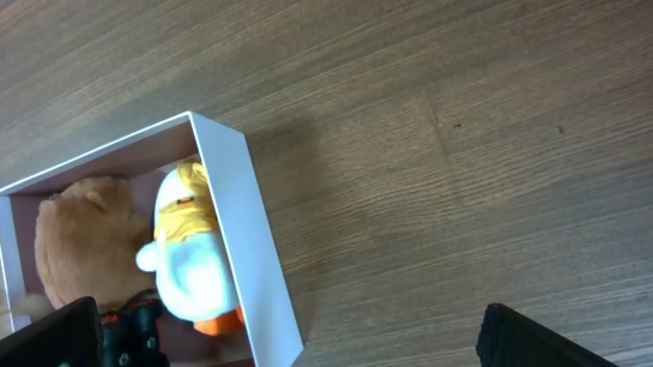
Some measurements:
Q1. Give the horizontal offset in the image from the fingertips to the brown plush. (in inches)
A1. 6.2 left

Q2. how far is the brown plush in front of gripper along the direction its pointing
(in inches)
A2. 6.9

